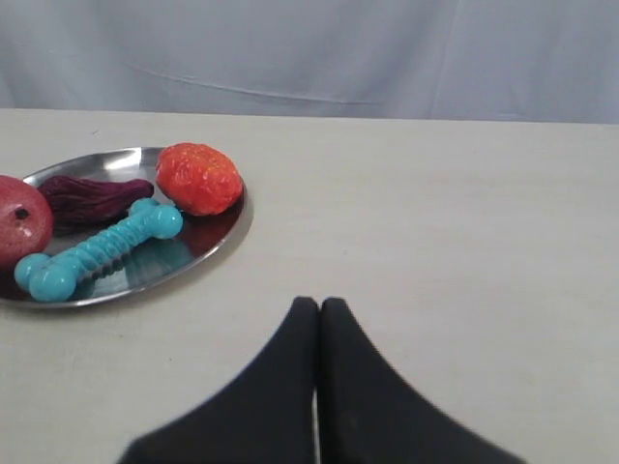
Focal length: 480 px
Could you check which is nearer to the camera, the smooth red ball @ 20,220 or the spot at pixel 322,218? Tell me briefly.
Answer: That would be the smooth red ball @ 20,220.
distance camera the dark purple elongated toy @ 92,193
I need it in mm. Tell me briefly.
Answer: About 461 mm.
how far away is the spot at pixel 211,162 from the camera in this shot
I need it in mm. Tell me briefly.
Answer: About 474 mm.
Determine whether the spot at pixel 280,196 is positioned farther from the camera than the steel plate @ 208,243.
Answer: Yep
